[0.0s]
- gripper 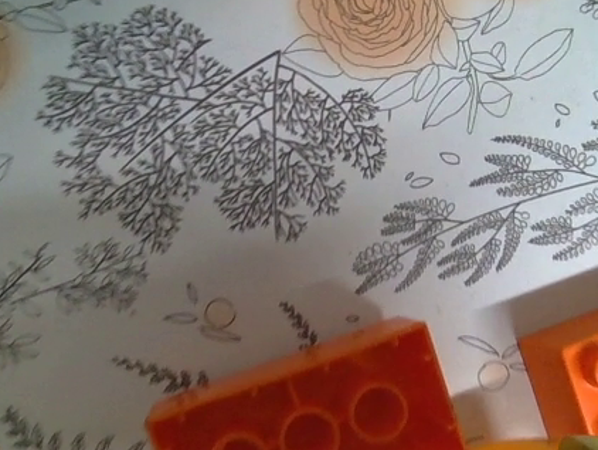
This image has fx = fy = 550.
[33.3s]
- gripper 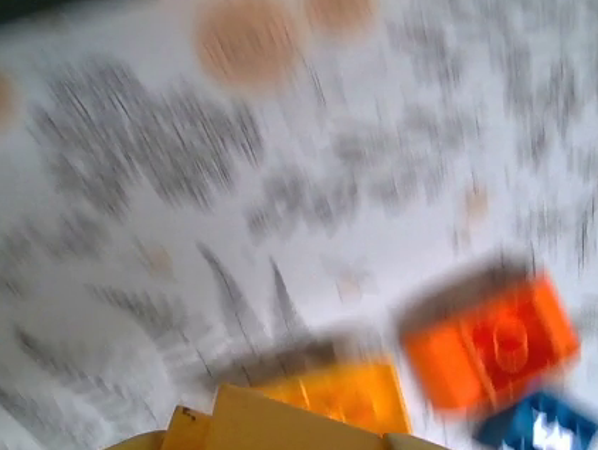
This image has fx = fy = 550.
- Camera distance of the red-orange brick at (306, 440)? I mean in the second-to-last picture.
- Looks like 11.7 cm.
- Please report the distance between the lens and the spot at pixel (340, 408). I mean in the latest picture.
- 18.6 cm from the camera.
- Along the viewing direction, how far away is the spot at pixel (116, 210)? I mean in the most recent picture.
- It's 20.3 cm away.
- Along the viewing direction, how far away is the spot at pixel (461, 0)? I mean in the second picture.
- That's 24.2 cm.
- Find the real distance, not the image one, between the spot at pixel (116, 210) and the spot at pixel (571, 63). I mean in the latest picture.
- The distance is about 20.0 cm.
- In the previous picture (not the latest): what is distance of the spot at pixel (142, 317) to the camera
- Estimated at 13.3 cm.
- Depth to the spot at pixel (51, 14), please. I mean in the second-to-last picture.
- That's 13.6 cm.
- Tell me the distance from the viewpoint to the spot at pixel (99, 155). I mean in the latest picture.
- It's roughly 20.5 cm from the lens.
